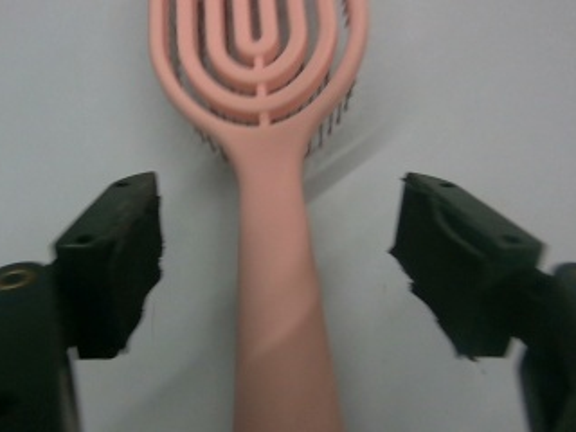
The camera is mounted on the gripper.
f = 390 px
**Is a pink hairbrush in the frame? Write 1 for yes and 0 for no.**
1

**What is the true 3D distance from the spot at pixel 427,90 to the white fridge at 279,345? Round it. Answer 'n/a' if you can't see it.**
n/a

